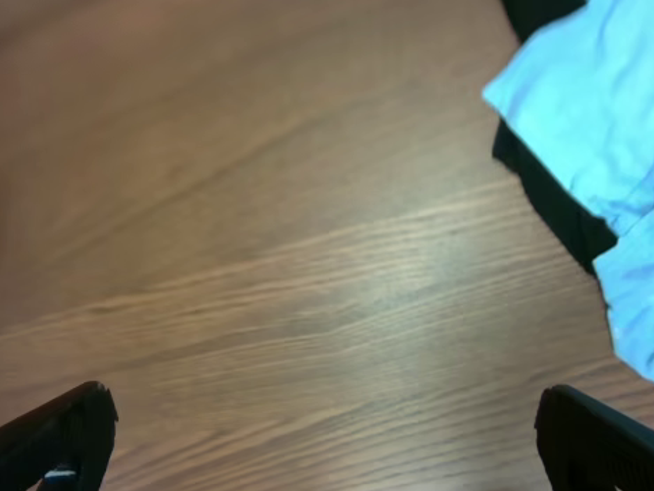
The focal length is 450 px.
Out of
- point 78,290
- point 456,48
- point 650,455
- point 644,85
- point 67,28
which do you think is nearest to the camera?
point 650,455

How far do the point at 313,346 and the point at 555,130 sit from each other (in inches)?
11.30

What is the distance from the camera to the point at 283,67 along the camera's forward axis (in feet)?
1.55

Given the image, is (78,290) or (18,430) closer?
(18,430)

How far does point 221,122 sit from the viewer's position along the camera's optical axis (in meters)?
0.49

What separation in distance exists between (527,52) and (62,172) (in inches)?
20.74

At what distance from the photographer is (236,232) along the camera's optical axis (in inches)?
18.60

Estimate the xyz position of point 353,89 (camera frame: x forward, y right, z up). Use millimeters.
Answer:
(447, 26, 154)

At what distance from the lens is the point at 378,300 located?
0.42 m

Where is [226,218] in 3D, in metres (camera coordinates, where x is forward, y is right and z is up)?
(0.477, -0.106, 0.029)

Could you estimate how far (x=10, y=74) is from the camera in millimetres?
585

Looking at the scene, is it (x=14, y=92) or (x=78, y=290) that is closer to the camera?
(x=78, y=290)

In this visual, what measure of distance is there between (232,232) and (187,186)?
0.08m

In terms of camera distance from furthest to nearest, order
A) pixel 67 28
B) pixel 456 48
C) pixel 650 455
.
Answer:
pixel 67 28 → pixel 456 48 → pixel 650 455

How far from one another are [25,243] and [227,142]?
0.974ft

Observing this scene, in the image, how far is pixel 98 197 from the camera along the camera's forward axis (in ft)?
1.73

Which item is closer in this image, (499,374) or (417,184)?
(499,374)

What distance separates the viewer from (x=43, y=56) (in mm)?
570

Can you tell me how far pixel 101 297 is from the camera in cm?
51.6

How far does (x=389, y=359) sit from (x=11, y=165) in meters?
0.53

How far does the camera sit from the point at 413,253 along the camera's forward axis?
1.374ft

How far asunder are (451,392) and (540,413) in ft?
1.06

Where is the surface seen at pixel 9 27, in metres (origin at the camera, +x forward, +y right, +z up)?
(0.579, -0.414, 0.284)
